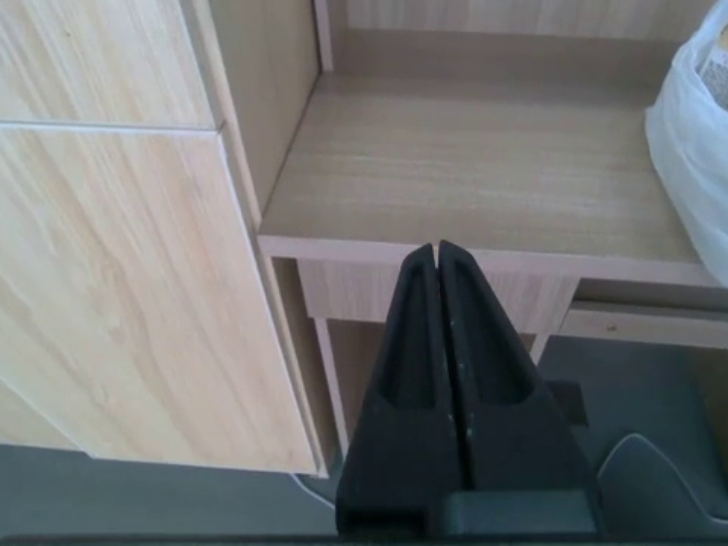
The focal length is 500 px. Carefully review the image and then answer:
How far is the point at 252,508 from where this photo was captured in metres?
0.96

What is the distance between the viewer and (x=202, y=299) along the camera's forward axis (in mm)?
570

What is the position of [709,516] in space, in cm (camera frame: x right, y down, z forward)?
(70.2, 49.4, 96.1)

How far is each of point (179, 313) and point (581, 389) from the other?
3.033ft

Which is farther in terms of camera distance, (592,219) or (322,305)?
(322,305)

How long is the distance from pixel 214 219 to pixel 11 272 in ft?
0.86

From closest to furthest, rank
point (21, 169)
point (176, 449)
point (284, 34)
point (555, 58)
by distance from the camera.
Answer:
point (21, 169) → point (284, 34) → point (555, 58) → point (176, 449)

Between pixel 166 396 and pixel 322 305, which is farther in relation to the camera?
pixel 166 396

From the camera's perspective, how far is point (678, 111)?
1.462 feet

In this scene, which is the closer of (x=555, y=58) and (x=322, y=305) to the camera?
(x=322, y=305)

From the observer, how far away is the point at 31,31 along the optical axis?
361mm

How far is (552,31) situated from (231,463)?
0.92 meters

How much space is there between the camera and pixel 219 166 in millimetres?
431

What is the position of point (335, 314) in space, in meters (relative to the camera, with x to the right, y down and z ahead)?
(-0.031, 0.051, 0.591)

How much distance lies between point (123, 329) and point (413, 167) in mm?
404

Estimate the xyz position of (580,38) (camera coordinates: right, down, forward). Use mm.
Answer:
(335, -361, 755)

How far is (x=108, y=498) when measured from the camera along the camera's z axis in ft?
3.20

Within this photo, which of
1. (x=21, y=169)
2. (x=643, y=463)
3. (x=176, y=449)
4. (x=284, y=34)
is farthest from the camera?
(x=643, y=463)

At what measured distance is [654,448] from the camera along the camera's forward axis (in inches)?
41.24

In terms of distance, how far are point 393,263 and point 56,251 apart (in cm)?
34.9

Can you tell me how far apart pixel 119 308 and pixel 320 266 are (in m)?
0.25

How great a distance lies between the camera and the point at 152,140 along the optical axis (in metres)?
0.42

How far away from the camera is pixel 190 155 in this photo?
426 millimetres
